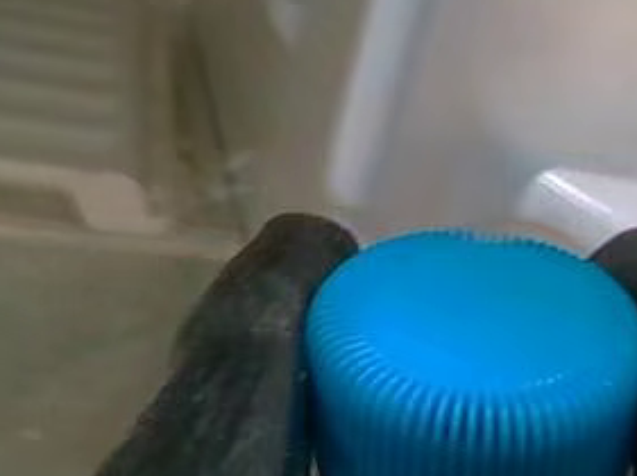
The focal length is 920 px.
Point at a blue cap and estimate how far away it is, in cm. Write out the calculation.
Location: (477, 361)
Edge pixels: (314, 381), (636, 417)
Span in the image = sqrt((636 - 314)^2 + (417 - 381)^2) = 324 px
Physical span: about 2.6 cm
Depth = focal length * physical span / span in the image = 920 * 2.6 / 324 = 7.4 cm
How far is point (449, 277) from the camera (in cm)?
8.3
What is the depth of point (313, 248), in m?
0.09
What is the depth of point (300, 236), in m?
0.09
